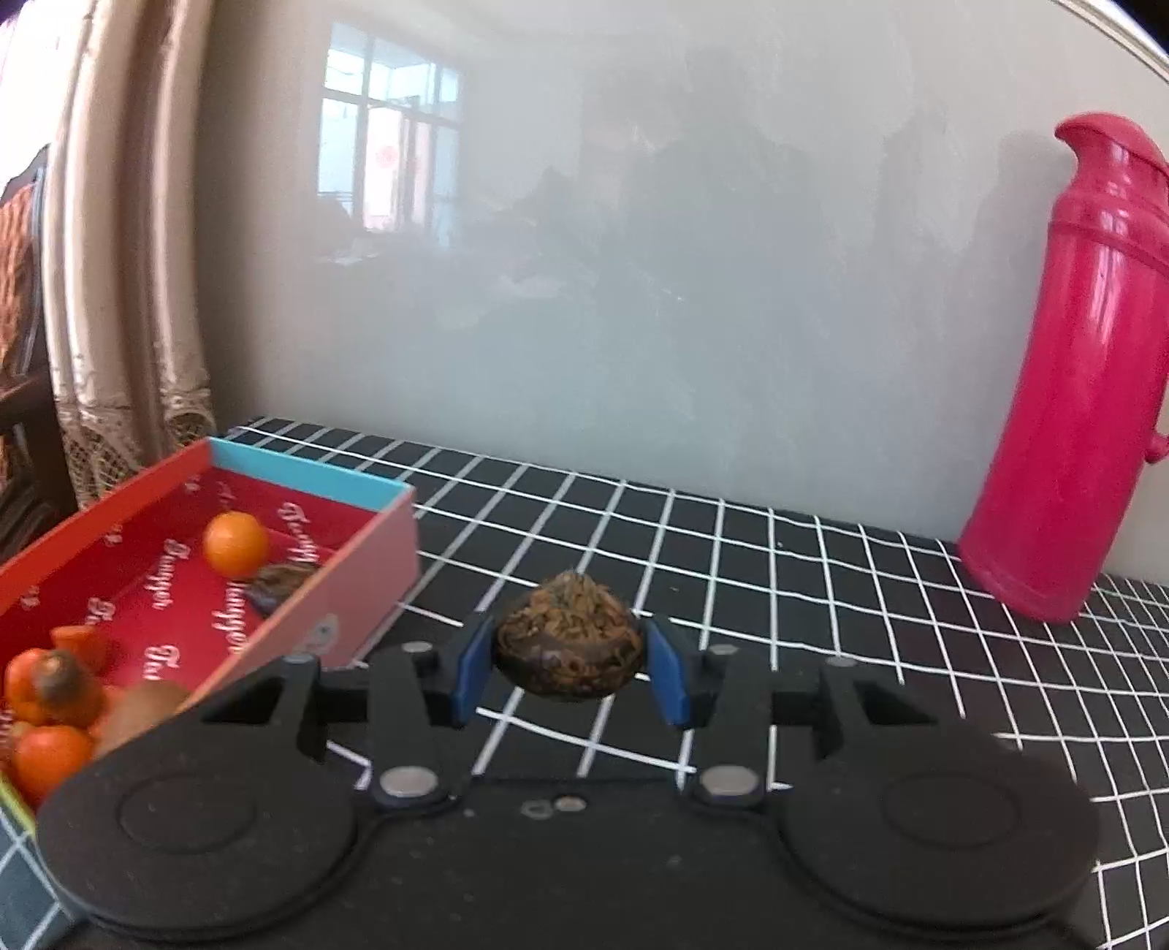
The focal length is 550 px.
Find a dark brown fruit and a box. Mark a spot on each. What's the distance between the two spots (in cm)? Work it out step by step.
Dark brown fruit: pixel (570, 641), depth ≈ 11.1 cm
Box: pixel (128, 568), depth ≈ 24.8 cm
Difference across the image ≈ 27.1 cm
Depth difference = 24.8 − 11.1 = 13.7 cm
Straight-line distance = √(difference across the image² + depth difference²) = √(27.1² + 13.7²) = 30.4 cm
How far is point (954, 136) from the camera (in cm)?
27.2
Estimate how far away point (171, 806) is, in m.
0.042
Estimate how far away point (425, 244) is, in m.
0.428
